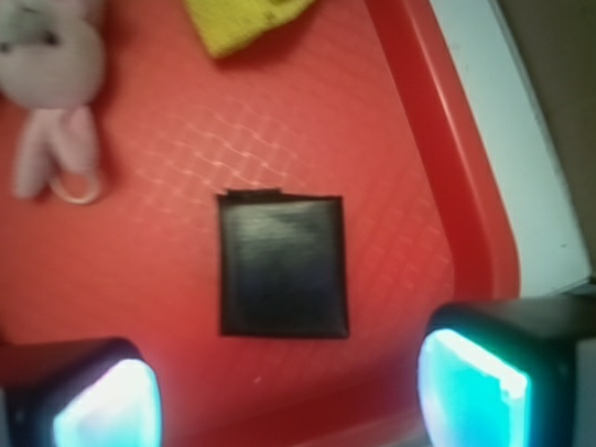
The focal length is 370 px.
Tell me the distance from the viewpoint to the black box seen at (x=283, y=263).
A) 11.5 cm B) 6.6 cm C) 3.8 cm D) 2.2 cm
A
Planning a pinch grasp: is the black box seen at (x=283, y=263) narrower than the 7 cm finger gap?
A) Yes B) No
A
